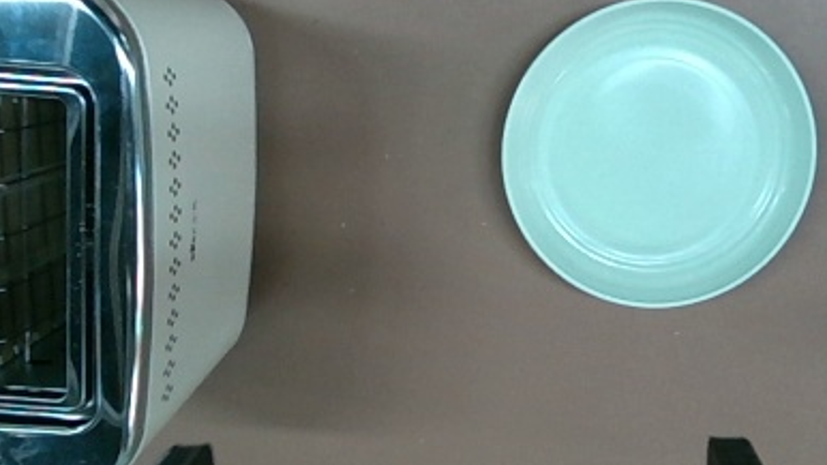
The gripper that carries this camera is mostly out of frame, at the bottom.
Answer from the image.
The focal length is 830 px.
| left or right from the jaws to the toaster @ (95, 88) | left |
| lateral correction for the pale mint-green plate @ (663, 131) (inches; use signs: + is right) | 4.0 |
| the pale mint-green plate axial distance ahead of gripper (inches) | 14.9 |
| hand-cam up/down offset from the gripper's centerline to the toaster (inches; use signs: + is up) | 2.8 |
